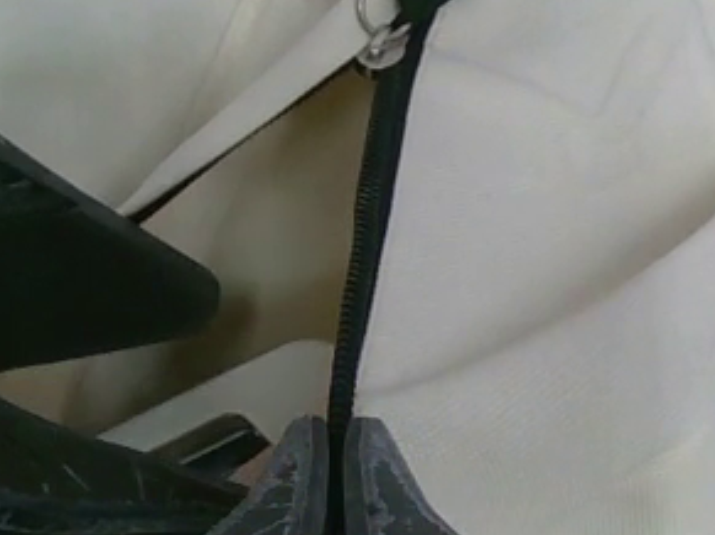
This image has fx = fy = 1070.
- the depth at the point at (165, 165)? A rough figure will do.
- around 24 centimetres
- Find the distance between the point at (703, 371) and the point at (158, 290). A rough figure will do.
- around 13 centimetres
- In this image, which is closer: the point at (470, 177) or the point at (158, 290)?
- the point at (158, 290)
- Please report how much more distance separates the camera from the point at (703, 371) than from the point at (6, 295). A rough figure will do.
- around 6 centimetres
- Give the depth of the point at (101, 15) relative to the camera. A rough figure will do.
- around 25 centimetres
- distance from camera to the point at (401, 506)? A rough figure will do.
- around 11 centimetres
